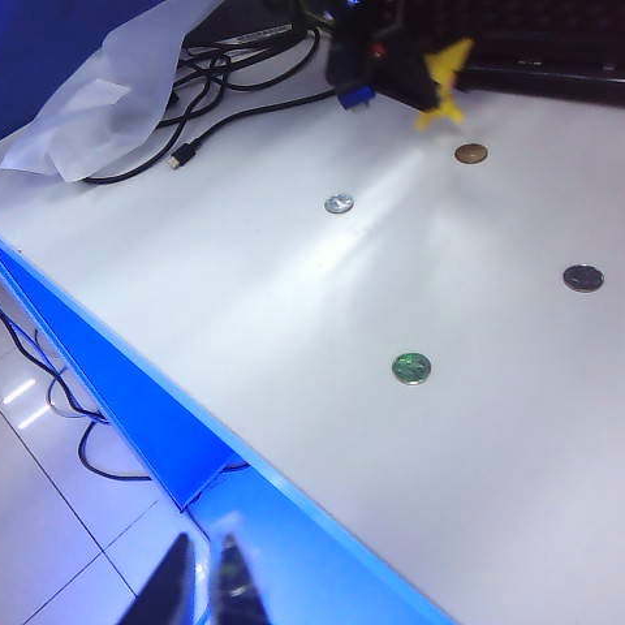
The separation between the fingertips and the coin measures 14 inches.
